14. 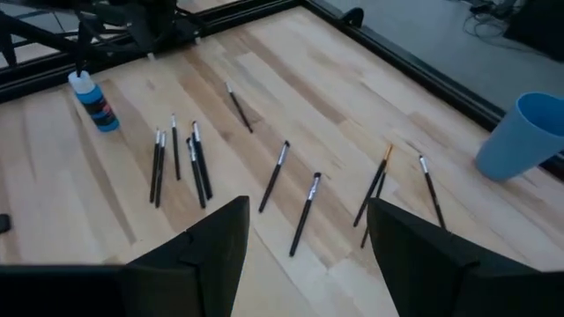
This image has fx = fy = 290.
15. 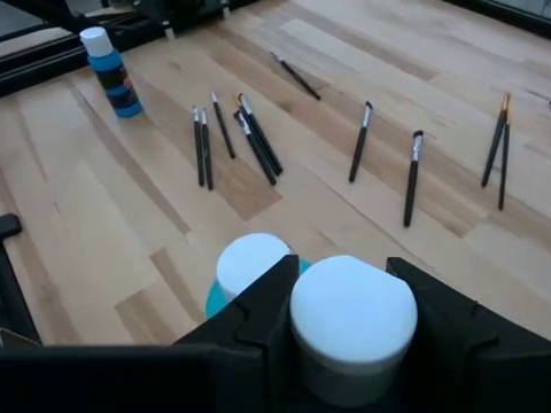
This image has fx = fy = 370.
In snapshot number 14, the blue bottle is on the left.
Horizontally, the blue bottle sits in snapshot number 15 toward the left.
